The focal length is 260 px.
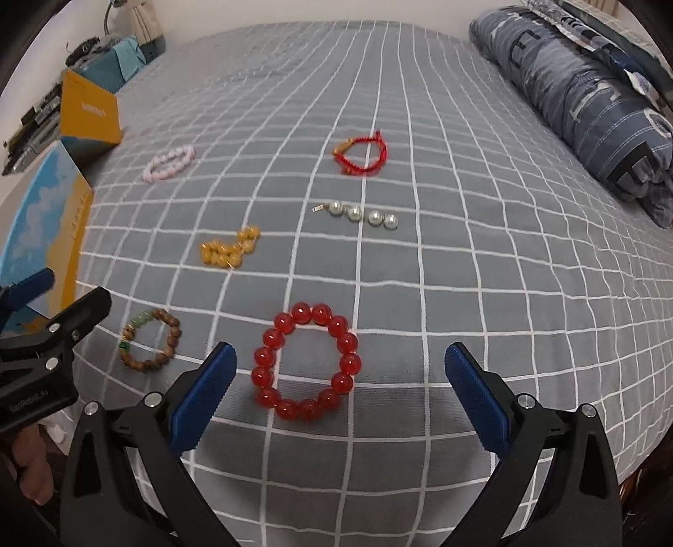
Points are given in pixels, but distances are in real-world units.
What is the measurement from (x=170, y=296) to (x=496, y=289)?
0.869 feet

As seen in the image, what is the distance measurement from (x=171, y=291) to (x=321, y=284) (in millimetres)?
124

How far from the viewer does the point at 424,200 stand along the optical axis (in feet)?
0.75

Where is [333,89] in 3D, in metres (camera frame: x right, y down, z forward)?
(-0.018, -0.334, 0.383)

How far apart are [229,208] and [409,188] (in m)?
0.17

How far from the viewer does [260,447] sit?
12.7cm

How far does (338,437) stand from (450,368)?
0.262 feet

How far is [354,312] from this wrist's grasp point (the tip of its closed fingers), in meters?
0.05

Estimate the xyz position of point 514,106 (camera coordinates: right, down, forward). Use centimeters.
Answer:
(42.8, -42.1, 44.0)

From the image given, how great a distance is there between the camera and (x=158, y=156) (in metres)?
0.27

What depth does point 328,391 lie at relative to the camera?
146mm

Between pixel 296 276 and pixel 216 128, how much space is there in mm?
292

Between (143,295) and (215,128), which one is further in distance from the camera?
(215,128)

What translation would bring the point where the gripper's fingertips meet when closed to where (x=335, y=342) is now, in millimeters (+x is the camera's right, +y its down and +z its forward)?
(-7, 8, 37)

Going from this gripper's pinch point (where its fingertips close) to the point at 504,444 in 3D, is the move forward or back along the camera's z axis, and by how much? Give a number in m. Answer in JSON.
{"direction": "back", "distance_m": 0.076}

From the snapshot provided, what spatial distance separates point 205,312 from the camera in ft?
0.56

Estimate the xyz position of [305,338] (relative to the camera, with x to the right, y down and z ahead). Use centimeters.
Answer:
(-2.5, 4.3, 16.7)

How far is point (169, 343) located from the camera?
15.2 cm

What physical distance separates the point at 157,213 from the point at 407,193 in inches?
10.13

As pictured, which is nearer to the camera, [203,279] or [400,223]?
[203,279]

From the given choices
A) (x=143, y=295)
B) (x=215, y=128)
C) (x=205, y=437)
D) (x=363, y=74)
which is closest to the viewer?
(x=205, y=437)

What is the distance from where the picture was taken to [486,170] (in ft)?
0.86

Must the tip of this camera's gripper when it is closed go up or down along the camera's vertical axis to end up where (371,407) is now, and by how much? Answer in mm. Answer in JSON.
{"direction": "down", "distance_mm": 46}

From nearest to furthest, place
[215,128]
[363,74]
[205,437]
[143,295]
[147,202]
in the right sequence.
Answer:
1. [205,437]
2. [143,295]
3. [147,202]
4. [215,128]
5. [363,74]

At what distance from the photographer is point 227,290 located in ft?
0.59

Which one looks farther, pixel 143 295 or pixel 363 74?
pixel 363 74

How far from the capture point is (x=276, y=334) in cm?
16.1
